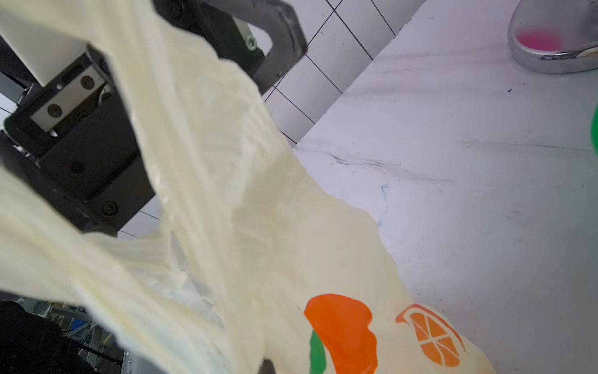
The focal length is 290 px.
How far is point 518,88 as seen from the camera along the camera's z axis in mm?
381

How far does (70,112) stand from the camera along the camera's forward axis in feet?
0.418

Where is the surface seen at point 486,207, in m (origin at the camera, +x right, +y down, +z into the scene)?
(0.191, 0.022, 0.336)

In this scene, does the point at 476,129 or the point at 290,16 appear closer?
the point at 290,16

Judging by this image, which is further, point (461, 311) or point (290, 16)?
point (461, 311)

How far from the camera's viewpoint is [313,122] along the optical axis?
68.9cm

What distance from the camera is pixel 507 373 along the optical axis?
0.260 metres

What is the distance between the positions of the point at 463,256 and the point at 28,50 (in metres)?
0.375

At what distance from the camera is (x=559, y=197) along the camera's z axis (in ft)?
0.992

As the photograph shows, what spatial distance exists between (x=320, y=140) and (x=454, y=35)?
0.247m

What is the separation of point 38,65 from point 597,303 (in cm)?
38.9

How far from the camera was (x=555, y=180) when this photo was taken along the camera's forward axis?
311 millimetres

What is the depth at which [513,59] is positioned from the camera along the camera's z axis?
1.324 feet

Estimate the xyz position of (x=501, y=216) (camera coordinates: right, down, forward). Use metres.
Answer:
(0.197, 0.030, 0.324)

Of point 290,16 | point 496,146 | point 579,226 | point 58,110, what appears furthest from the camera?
point 496,146

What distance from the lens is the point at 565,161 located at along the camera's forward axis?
315mm

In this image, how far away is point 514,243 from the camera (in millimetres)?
305

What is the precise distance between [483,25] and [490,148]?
0.195 m

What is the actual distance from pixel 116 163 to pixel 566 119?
402 millimetres

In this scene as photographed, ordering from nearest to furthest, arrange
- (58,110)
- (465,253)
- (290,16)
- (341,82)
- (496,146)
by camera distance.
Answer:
(290,16) < (58,110) < (465,253) < (496,146) < (341,82)

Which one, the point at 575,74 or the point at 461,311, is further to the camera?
the point at 575,74

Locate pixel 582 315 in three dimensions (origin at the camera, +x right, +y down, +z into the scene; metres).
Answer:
(0.213, 0.093, 0.253)

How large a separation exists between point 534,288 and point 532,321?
1.01 inches
